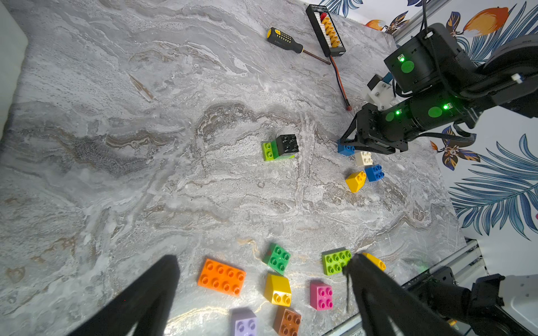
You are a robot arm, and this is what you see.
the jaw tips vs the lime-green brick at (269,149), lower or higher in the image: lower
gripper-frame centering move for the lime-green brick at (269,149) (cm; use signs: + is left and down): [-1, 6]
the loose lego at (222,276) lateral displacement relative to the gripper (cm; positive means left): 6
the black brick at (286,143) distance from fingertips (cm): 26
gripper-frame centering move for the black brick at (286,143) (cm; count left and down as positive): [-4, 4]
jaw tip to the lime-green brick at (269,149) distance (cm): 27
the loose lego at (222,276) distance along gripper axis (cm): 11
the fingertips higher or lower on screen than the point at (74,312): higher
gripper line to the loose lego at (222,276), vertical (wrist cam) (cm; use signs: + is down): 17
